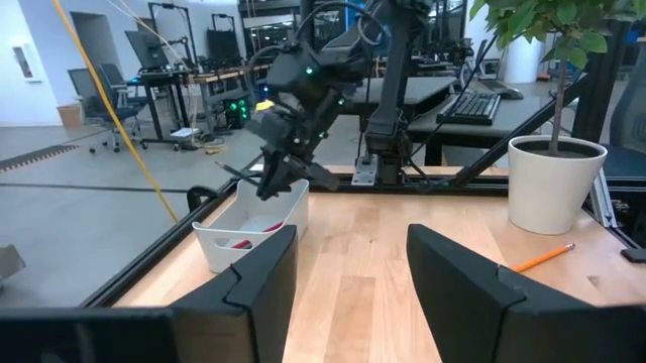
**Question:** Compute the depth of the orange pencil at pixel <541, 258> in camera coordinates.
**Answer:** The depth is 484 mm.

**Question:** What distance is point <232, 287> from the camera at?
**Answer:** I'd say 64 mm.

**Question:** Report the depth value at point <225, 201>.
**Answer:** I'd estimate 737 mm.

**Question:** What's farther from the viewpoint: point <599, 42> or point <101, 39>?
**Answer:** Looks like point <101, 39>.

**Question:** Let me know the depth of point <523, 271>.
**Answer:** About 466 mm from the camera.

